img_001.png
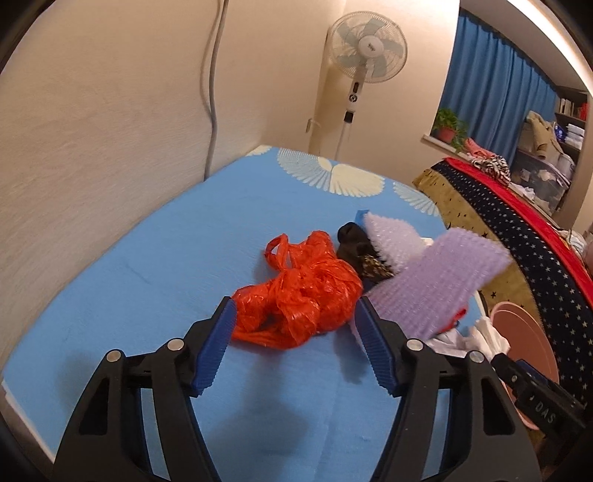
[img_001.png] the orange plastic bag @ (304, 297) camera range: 0.167 m.
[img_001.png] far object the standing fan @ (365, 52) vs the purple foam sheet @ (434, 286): The standing fan.
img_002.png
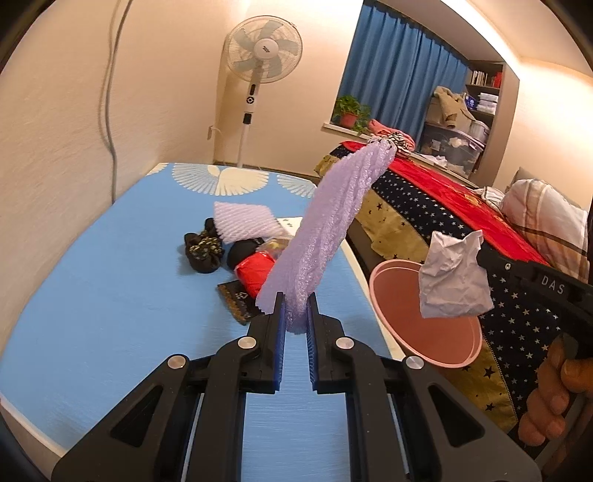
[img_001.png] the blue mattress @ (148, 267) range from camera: 0.191 m.
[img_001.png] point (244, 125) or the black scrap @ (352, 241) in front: The black scrap @ (352, 241).
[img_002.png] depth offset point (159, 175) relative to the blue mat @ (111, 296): 0.295 m.
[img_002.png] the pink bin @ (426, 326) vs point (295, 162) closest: The pink bin @ (426, 326).
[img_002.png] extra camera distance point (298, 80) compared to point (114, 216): 0.972 m.
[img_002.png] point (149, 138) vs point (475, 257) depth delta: 0.294 m.
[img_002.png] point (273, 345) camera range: 0.079 m.
